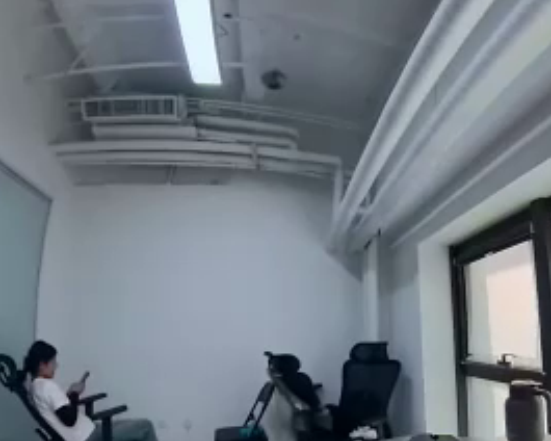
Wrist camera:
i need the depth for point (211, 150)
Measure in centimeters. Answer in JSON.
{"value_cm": 304.5}
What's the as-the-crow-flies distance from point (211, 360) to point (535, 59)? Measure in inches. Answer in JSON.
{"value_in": 123.0}
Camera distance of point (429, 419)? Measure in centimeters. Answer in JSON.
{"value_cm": 164.8}
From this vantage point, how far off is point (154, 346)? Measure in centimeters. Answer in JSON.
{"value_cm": 294.1}
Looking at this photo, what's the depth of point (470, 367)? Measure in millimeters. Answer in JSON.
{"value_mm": 1605}
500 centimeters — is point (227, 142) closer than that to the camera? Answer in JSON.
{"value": true}
